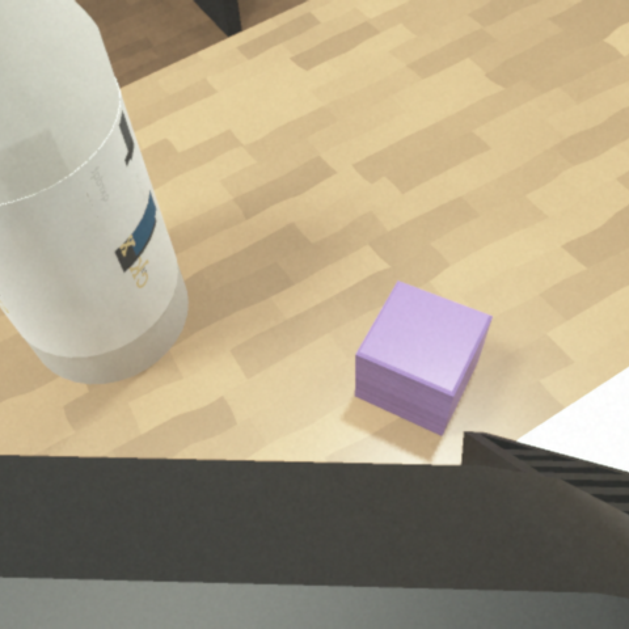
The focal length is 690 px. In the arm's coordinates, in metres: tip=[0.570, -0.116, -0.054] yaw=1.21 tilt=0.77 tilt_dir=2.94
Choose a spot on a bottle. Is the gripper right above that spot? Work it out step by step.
Bottle: pixel (26, 171)
Spot straight below the gripper: (252, 520)
Gap right in the picture ≈ -0.031 m
Gap up in the picture ≈ 0.040 m
Picture right, in the arm's axes = (cos(yaw), sin(yaw)) = (cos(1.21), sin(1.21)) = (0.353, 0.936)
Picture up, in the arm's axes = (-sin(yaw), cos(yaw)) = (-0.936, 0.353)
Move = gap right × picture right + gap up × picture up = -0.031 × (0.353, 0.936) + 0.040 × (-0.936, 0.353) = (-0.048, -0.015) m
Target = tip + move = (0.570, -0.116) + (-0.048, -0.015) = (0.522, -0.131) m
Distance to move = √((-0.048)² + (-0.015)²) = 0.050 m
Lined up (within 0.02 m)? 0.050 ≥ 0.02, so no
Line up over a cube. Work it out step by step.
Cube: pixel (419, 357)
Spot straight below the gripper: (252, 520)
Gap right in the picture ≈ 0.040 m
Gap up in the picture ≈ 0.028 m
Picture right, in the arm's axes = (cos(yaw), sin(yaw)) = (cos(1.21), sin(1.21)) = (0.353, 0.936)
Picture up, in the arm's axes = (-sin(yaw), cos(yaw)) = (-0.936, 0.353)
Move = gap right × picture right + gap up × picture up = 0.040 × (0.353, 0.936) + 0.028 × (-0.936, 0.353) = (-0.012, 0.047) m
Target = tip + move = (0.570, -0.116) + (-0.012, 0.047) = (0.558, -0.069) m
Distance to move = √((-0.012)² + 0.047²) = 0.049 m
Lined up already (within 0.02 m)? 0.049 ≥ 0.02, so no
